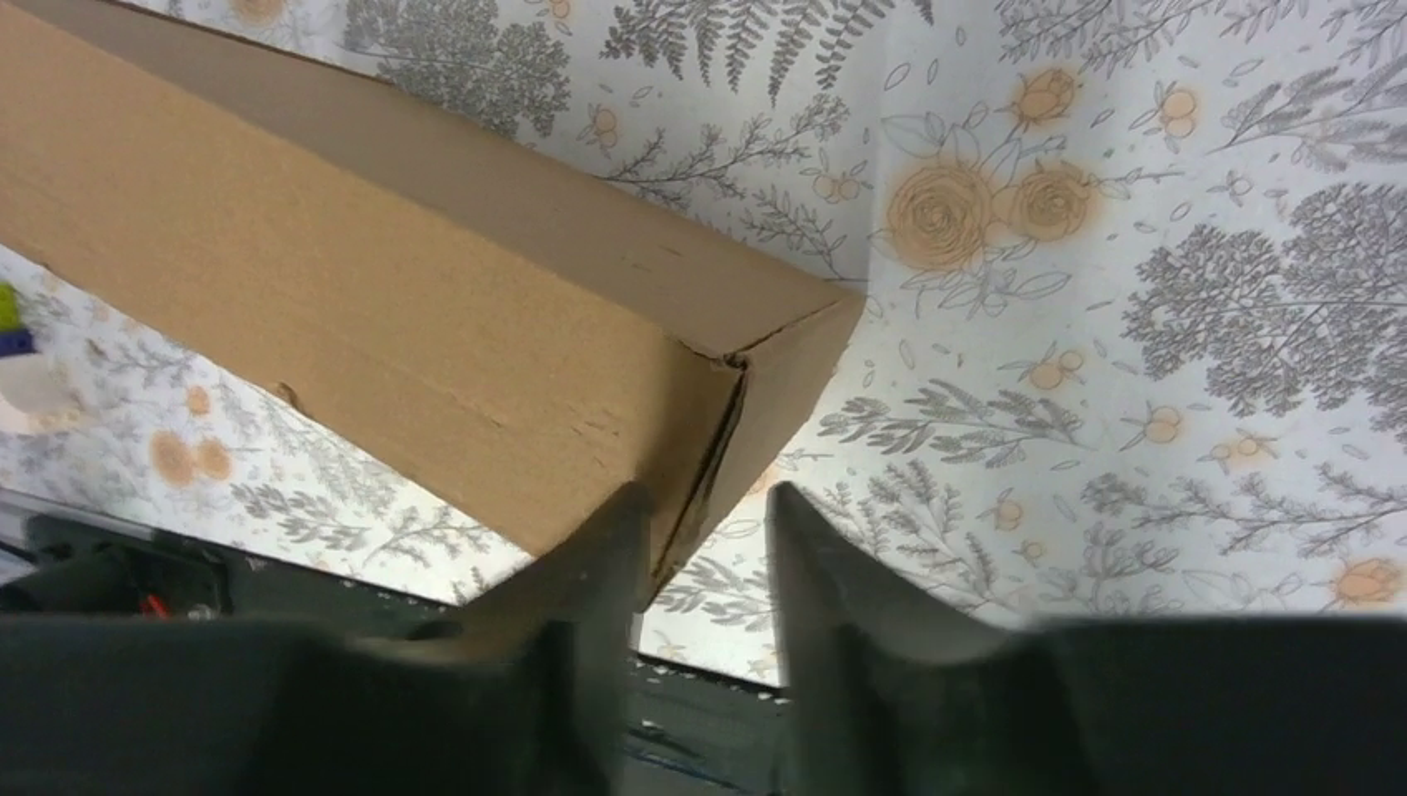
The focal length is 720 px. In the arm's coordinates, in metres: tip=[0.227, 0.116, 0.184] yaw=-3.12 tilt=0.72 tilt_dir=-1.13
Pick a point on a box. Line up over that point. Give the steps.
Box: pixel (515, 327)
Spot straight below the gripper: (706, 494)
Error right in the picture: about -0.039 m
Error up in the picture: about 0.035 m
Picture right, in the arm's axes = (cos(yaw), sin(yaw)) = (cos(-3.12), sin(-3.12)) = (-1.000, -0.022)
Picture up, in the arm's axes = (-sin(yaw), cos(yaw)) = (0.022, -1.000)
Move = error right * picture right + error up * picture up = -0.039 * (-1.000, -0.022) + 0.035 * (0.022, -1.000) = (0.040, -0.034) m
Target = tip + move = (0.227, 0.116) + (0.040, -0.034) = (0.267, 0.082) m
Length of the move = sqrt(0.040^2 + (-0.034)^2) = 0.052 m
Already lined up (within 0.02 m)? 0.052 >= 0.02, so no
